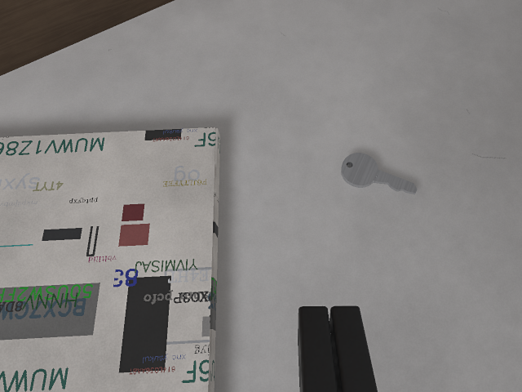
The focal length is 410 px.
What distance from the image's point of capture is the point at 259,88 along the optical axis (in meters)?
0.281

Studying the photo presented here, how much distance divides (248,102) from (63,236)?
139mm

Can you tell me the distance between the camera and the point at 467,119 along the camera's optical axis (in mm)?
259

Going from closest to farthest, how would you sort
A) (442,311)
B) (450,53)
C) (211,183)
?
(442,311)
(211,183)
(450,53)

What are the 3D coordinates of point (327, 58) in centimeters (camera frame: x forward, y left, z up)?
(28.8, -4.7, 9.8)

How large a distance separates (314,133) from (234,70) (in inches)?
3.00

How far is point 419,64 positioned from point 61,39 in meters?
0.583

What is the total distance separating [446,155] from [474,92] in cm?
5.6

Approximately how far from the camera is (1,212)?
245mm

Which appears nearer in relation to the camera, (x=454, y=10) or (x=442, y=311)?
(x=442, y=311)

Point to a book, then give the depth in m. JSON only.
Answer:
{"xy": [84, 262], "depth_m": 0.228}

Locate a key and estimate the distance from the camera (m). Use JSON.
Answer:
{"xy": [371, 174], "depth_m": 0.245}

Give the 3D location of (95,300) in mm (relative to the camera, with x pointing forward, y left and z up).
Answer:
(220, 86, -54)

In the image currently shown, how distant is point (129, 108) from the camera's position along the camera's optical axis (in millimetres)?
282

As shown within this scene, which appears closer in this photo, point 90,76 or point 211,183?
point 211,183

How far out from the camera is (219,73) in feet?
0.948

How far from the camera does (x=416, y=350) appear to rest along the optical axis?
0.676ft

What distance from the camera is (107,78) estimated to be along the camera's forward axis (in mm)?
293

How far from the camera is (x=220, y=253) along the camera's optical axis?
23.6 centimetres
